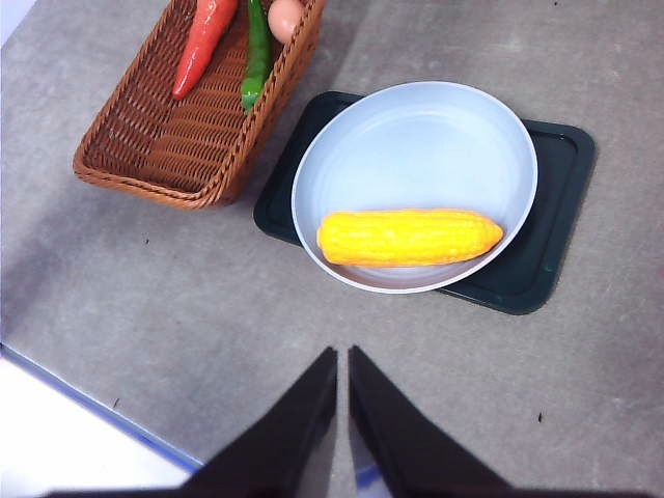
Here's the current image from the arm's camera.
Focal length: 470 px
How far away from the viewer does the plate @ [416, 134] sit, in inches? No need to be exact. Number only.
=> 17
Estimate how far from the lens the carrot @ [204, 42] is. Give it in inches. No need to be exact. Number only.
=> 20
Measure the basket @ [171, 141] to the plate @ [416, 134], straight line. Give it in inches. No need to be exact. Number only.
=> 11
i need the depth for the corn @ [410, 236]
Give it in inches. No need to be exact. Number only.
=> 13
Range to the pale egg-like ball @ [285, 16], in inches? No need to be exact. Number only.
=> 19
